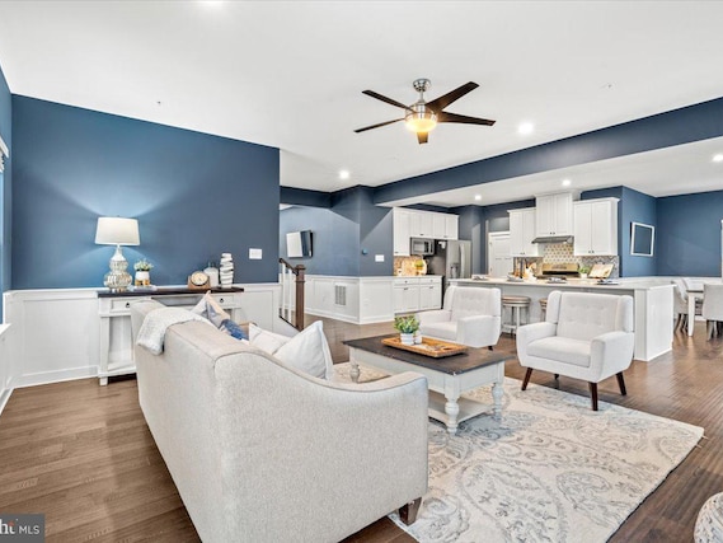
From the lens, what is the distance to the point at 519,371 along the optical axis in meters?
4.17

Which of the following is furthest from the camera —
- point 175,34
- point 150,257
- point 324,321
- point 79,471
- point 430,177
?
point 324,321

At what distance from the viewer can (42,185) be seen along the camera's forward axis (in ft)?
12.6

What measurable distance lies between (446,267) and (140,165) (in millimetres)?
6684

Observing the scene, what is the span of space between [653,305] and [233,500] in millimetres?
5303

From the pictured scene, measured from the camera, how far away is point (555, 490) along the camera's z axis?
1990mm

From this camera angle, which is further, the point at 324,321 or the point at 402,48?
the point at 324,321

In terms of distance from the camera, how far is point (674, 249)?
829 cm

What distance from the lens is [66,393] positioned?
3.54 m

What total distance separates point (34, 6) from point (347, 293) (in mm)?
6219

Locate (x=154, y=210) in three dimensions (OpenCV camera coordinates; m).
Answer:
(-2.37, -0.70, 4.42)

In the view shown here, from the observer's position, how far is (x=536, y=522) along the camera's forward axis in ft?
5.74

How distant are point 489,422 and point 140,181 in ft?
14.1

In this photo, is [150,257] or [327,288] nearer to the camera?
[150,257]

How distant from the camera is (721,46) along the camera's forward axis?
2793 millimetres

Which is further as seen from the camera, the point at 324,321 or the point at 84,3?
the point at 324,321

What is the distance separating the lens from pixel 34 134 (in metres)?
3.81

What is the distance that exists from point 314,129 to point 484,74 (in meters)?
2.05

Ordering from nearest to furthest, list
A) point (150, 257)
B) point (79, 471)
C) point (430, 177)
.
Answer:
1. point (79, 471)
2. point (150, 257)
3. point (430, 177)

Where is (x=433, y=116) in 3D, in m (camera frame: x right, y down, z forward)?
(0.65, -1.39, 3.44)

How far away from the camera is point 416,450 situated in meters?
1.69

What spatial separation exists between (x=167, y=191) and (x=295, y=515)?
4.16 m

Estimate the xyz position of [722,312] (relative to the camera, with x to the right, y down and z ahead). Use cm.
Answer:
(551, 62, 585)
